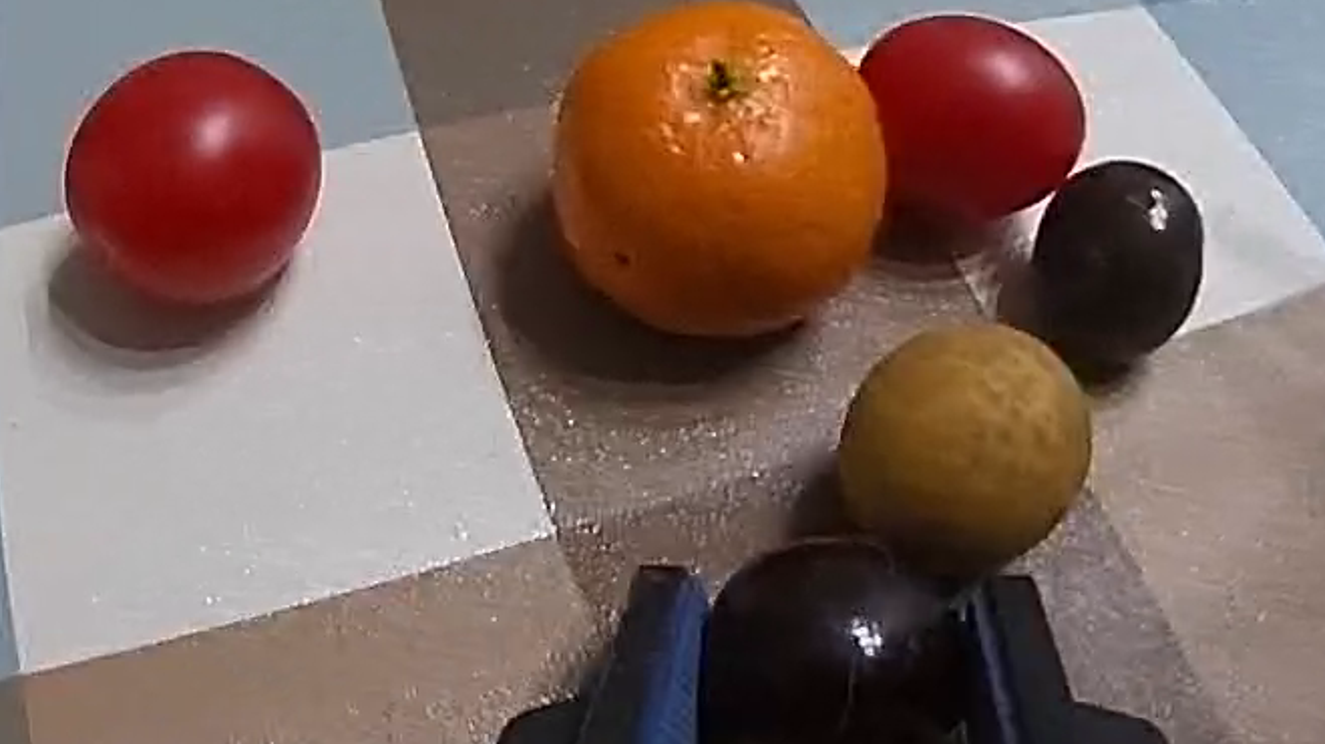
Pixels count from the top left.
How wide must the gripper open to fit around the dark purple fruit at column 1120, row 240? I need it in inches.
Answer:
It measures about 0.9 inches.
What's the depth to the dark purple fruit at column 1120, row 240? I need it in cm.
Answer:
It's about 16.1 centimeters away.
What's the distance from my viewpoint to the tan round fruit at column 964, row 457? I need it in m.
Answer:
0.133 meters or so.
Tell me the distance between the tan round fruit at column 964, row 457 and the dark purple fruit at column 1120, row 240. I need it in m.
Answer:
approx 0.044 meters
